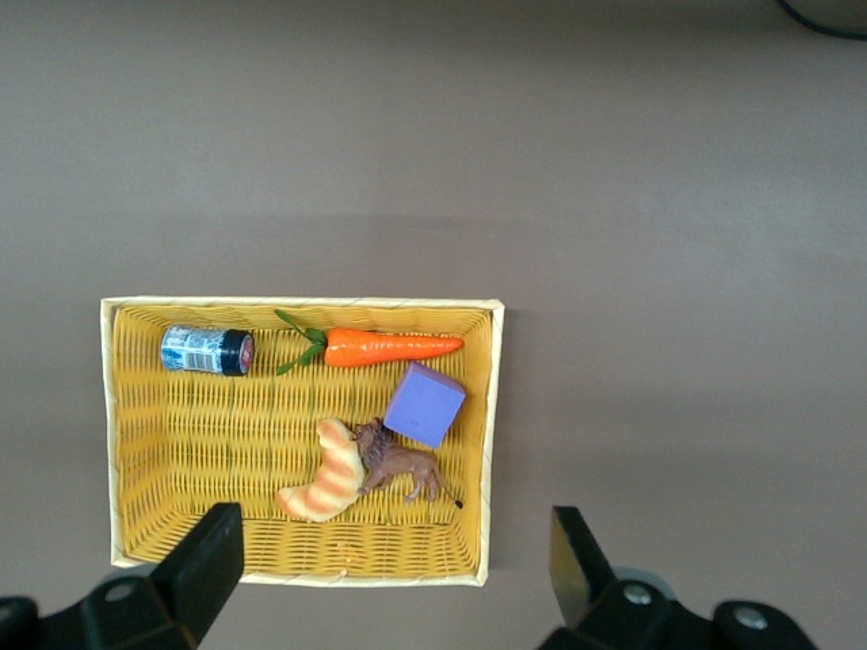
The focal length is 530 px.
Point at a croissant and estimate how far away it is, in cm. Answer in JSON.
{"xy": [320, 500], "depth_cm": 55.0}
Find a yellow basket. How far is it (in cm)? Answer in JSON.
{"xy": [197, 439], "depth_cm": 58.0}
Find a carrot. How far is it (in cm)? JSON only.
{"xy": [350, 348], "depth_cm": 53.3}
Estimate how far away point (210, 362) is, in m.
0.52
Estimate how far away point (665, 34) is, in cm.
54.1
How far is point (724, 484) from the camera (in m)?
0.58
